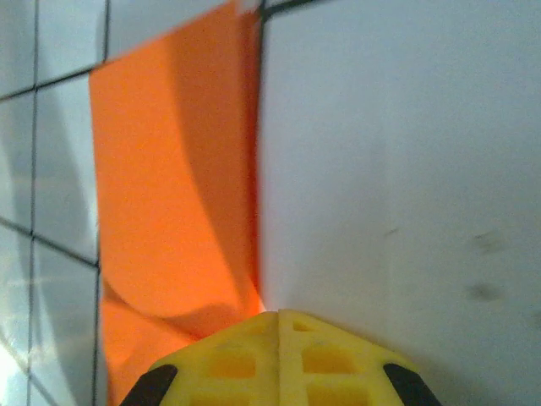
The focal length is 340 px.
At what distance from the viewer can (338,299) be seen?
85 millimetres

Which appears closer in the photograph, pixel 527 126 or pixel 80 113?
pixel 527 126

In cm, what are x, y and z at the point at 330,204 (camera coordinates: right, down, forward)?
(1.6, -0.1, 8.6)

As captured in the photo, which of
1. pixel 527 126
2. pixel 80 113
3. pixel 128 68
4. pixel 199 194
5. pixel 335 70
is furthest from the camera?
pixel 80 113

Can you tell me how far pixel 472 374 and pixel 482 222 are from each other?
0.031 meters

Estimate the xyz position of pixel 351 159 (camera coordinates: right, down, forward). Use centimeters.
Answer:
(2.0, -1.2, 8.2)

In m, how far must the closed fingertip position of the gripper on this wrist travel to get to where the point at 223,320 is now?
0.024

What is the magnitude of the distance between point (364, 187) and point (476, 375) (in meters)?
0.045

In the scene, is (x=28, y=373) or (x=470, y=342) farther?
(x=28, y=373)

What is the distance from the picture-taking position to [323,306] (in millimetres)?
88

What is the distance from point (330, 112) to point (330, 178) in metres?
0.017

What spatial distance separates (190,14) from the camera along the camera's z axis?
0.120 m

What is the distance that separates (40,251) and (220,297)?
6.95 inches

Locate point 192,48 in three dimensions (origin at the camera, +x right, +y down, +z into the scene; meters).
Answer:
(-0.027, -0.054, 0.114)

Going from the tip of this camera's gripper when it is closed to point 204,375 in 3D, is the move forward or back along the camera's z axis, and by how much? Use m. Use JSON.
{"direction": "back", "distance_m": 0.029}

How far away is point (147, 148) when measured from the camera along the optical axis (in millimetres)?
132

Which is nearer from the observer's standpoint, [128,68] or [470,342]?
[470,342]

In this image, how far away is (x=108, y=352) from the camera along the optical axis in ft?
0.501

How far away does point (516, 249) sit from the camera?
62mm

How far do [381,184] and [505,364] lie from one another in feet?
0.140

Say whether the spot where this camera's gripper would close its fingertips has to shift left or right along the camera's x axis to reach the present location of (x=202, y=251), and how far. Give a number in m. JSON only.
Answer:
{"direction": "left", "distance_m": 0.025}

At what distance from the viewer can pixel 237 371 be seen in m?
0.073

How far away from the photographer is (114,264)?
15.2cm

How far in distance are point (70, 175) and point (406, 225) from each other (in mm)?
184

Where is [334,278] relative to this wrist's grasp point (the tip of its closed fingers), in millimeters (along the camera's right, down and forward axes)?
(14, -16, -7)

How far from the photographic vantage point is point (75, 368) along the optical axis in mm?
188

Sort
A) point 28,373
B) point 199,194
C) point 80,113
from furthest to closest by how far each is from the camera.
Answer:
point 28,373
point 80,113
point 199,194
